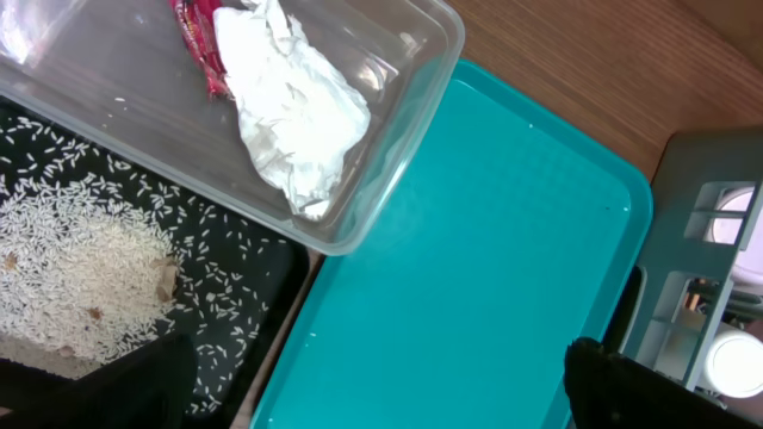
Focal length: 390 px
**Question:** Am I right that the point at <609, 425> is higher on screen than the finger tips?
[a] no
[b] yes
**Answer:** [a]

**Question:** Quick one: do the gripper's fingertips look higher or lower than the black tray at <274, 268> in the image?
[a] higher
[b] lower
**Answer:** [b]

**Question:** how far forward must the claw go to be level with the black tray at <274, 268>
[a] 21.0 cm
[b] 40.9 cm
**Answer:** [a]

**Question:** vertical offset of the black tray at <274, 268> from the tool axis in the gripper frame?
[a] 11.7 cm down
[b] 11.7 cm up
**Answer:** [a]

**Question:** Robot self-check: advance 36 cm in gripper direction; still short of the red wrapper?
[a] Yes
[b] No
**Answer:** [b]

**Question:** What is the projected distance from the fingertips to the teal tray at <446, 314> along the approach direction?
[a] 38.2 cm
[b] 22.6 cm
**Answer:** [b]

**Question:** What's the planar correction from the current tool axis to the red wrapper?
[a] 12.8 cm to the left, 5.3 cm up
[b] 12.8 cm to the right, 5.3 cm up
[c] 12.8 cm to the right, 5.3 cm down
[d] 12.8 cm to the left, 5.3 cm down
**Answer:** [a]

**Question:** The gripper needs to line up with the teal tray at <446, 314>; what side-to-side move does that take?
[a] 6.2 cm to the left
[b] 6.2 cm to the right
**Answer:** [b]

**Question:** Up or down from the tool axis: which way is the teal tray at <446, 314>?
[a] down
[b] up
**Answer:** [a]

